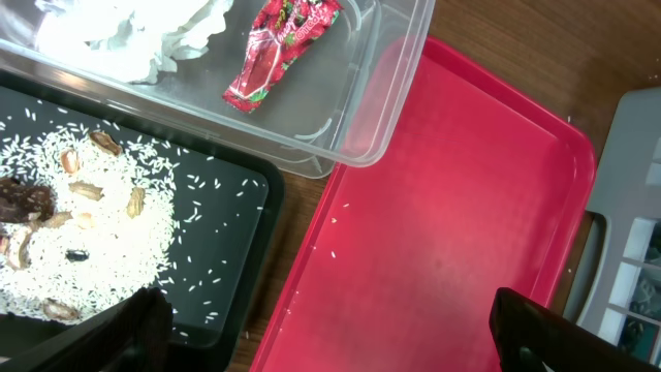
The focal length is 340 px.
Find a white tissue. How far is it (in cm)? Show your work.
Position in the image: (118, 37)
Endpoints: (37, 41), (208, 41)
Span in the image = 208 - 37 = 171 px
True span ≈ 12.8 cm
Distance = focal length · true span / span in the image = 340 · 12.8 / 171 = 25.5 cm
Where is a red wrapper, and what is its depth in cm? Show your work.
Position in the image: (292, 21)
Endpoints: (253, 25), (293, 61)
Span in the image = √((293 - 253)² + (61 - 25)²) = 54 px
True span ≈ 4.4 cm
Distance = focal length · true span / span in the image = 340 · 4.4 / 54 = 27.7 cm
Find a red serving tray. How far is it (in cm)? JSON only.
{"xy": [446, 223], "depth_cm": 35.6}
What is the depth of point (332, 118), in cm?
31.6
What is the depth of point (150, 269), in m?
0.279
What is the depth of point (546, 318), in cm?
7.2
